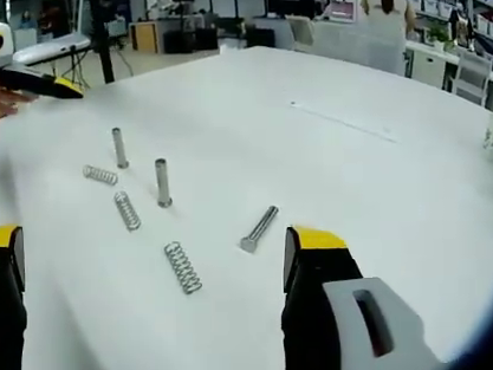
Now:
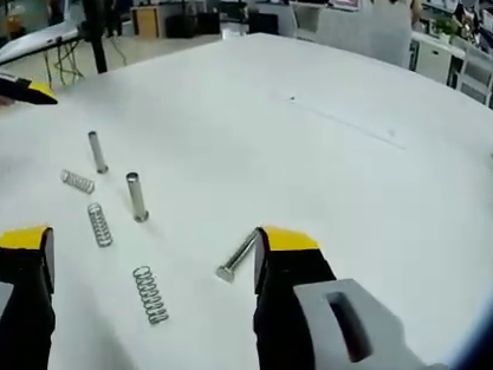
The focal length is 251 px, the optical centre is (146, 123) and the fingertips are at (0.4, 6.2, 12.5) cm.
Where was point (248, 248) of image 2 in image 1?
[268, 221]
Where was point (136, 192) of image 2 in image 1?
[162, 178]
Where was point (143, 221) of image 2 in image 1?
[167, 207]
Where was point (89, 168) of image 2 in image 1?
[111, 163]
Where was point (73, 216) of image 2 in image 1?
[99, 206]
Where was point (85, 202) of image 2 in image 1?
[111, 192]
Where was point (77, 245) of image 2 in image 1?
[106, 229]
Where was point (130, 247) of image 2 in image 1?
[157, 229]
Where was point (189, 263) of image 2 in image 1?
[214, 238]
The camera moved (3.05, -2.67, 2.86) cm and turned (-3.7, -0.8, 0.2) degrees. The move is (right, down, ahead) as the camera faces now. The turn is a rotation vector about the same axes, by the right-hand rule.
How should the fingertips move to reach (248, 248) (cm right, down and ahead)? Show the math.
Same point in image 1: (268, 221)
Lens distortion: too large to triangulate
Depth ≈ 19.2 cm
Right of the camera ≈ 9.2 cm
Down from the camera ≈ 11.2 cm
Offset = (right, down, depth) - fingertips = (9.2, 11.2, 19.2) - (0.4, 6.2, 12.5) = (8.8, 5.0, 6.7) cm
Between the fingers? no
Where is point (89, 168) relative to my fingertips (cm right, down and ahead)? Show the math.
Same point in image 1: (111, 163)
Lens distortion: small
With the camera's turn undone = (111, 163) rotated by (3.7, 0.8, -0.2) degrees = (115, 147)
Parallax in x = 115 - 89 = 26 px
Pixels from centre = 115 - 146 = -31 px
Depth = (focal length × move right - pixels from centre × move ahead) / parallax = (251 × 3.05 - (-31) × 2.86) / 26 = (765.55 - (-88.66)) / 26 = 854.21 / 26 = 32.9 cm
Right of the camera ≈ -7.7 cm
Down from the camera ≈ 6.1 cm
Offset = (right, down, depth) - fingertips = (-7.7, 6.1, 32.9) - (0.4, 6.2, 12.5) = (-8.1, -0.1, 20.4) cm
Between the fingers? no
